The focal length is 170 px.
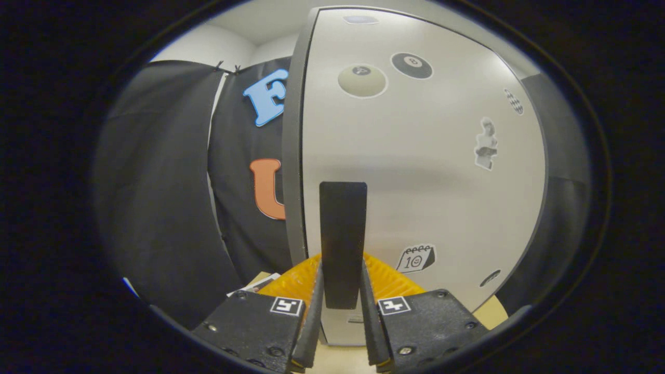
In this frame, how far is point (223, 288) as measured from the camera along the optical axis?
27.33 inches

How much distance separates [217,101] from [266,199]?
0.78 metres

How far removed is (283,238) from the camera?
75.7 cm

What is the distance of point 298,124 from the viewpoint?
133mm

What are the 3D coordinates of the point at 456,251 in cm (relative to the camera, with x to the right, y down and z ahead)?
(13.9, 7.7, 15.3)

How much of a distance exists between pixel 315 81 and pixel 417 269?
24.3cm

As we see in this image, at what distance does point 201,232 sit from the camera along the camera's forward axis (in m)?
0.65

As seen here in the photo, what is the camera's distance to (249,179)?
732 mm

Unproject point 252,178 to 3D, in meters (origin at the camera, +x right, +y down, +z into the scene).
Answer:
(-0.405, -0.081, 0.732)

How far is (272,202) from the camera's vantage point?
29.06 inches

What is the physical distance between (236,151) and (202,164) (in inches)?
8.33

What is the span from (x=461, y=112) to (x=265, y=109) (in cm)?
83.3

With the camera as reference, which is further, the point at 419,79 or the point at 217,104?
the point at 217,104

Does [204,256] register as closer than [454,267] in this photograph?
No

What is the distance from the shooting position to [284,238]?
2.480ft

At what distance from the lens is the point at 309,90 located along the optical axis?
4.94 inches

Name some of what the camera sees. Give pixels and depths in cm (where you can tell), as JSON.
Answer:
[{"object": "printed card", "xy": [257, 284], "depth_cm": 53.7}, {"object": "tall dark handle bar", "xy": [343, 234]}, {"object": "shoe cabinet door", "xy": [415, 171]}]

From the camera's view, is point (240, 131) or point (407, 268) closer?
point (407, 268)
